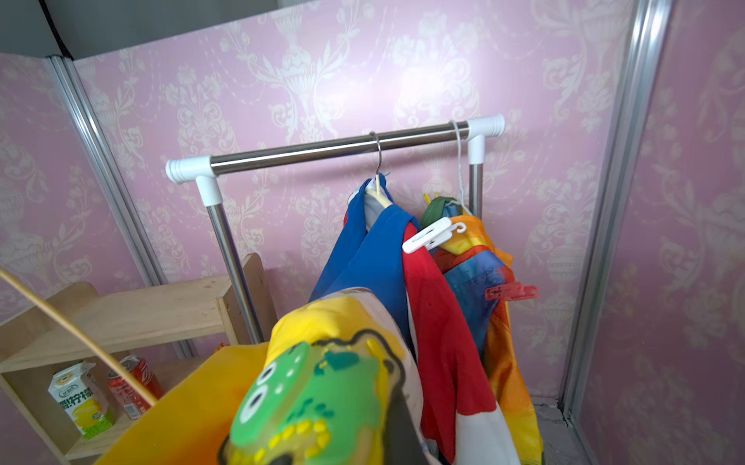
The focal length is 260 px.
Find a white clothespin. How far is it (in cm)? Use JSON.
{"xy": [435, 235], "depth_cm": 30.4}
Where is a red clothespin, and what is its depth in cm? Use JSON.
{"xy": [513, 291], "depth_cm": 30.7}
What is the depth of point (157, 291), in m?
0.60
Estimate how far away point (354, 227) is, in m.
0.42
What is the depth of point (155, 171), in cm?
70.9
